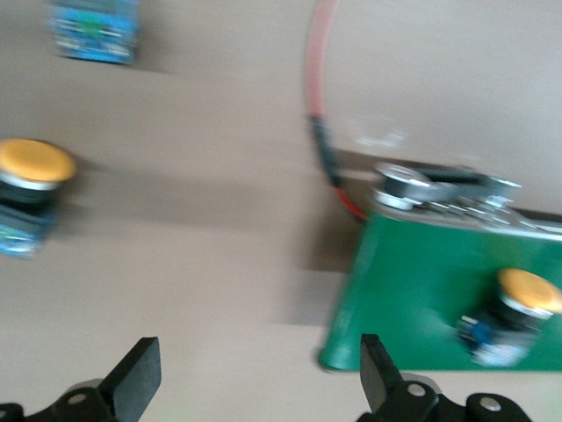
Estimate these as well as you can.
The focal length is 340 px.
State whether the yellow-capped button near [32, 160] appears left or right of the gripper.
Answer: Left, that's it.
Along the approach axis, how far is the yellow-capped button near [32, 160] ahead of the jaws?
Answer: Around 0.057 m forward.
